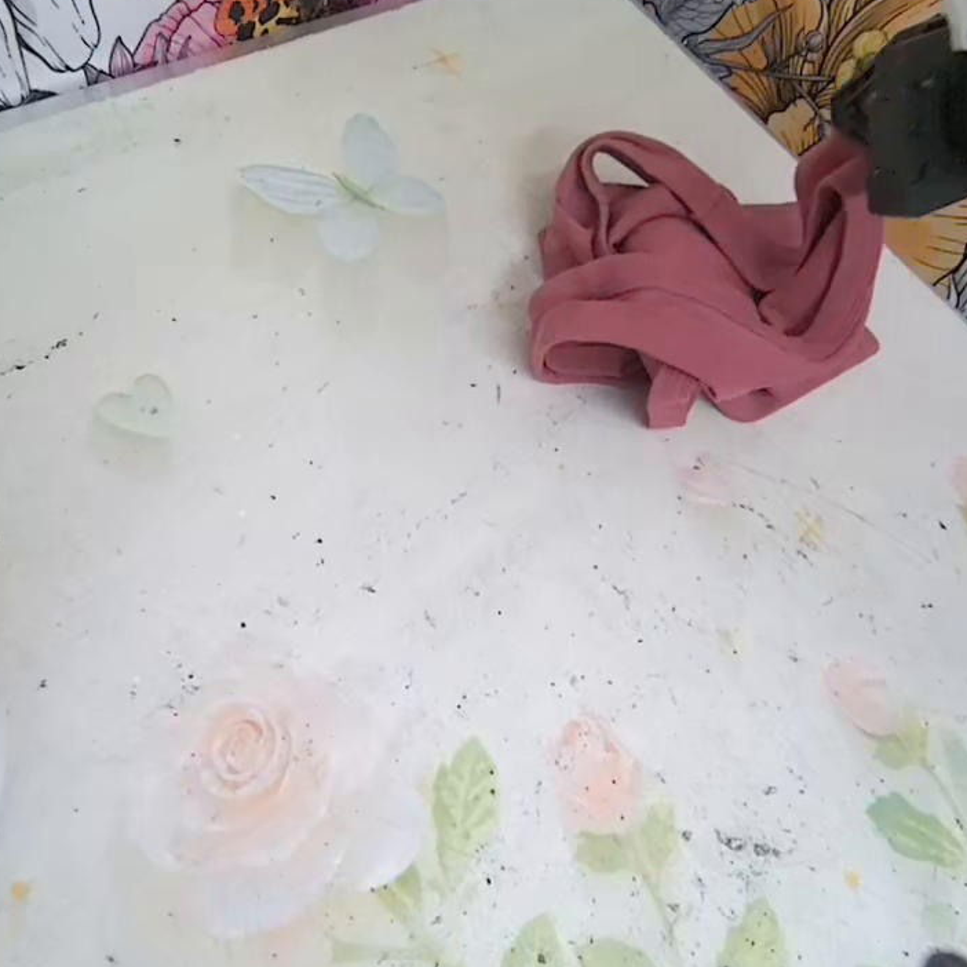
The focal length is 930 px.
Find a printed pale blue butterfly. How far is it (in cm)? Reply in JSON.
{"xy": [365, 189], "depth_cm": 54.4}
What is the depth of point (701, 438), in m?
0.53
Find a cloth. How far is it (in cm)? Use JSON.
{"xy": [704, 292], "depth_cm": 49.1}
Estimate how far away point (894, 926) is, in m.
0.42
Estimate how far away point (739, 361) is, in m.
0.49
